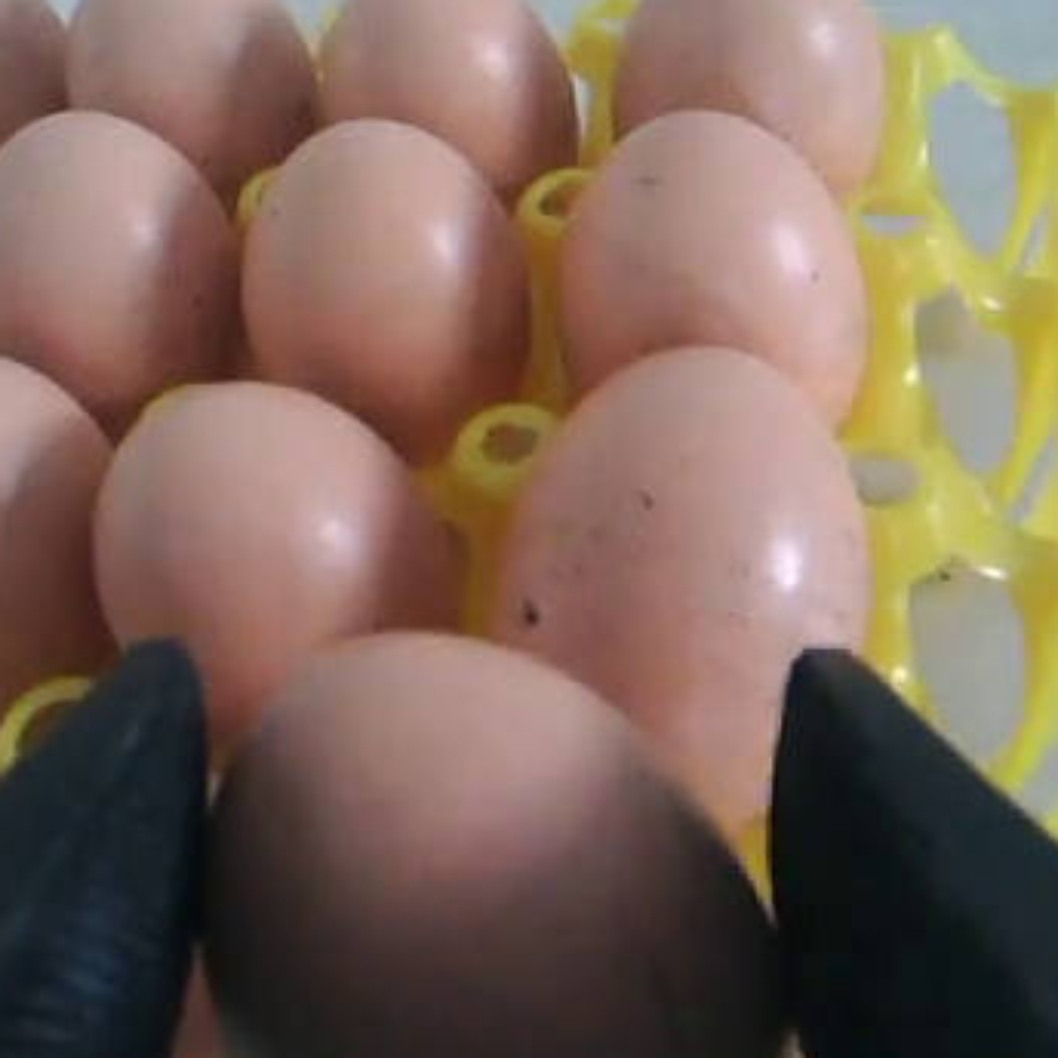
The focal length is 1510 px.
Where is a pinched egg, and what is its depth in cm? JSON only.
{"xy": [481, 905], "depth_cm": 9.5}
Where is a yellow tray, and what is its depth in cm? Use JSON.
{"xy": [1031, 290], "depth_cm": 23.8}
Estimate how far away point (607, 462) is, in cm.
17.6
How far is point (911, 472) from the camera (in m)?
0.20
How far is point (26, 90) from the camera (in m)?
0.28
